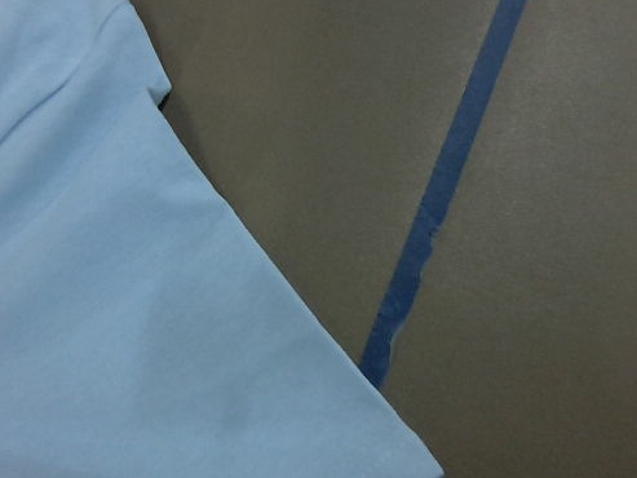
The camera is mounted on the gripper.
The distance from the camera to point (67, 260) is 219 millimetres.
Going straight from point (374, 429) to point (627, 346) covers 92 millimetres.
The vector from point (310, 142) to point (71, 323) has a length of 108 millimetres.
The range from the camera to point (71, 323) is 214 millimetres.
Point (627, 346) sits 206 millimetres from the camera.
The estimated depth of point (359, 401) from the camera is 204 millimetres.
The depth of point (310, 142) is 227 millimetres.
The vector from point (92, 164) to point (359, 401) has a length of 131 millimetres.
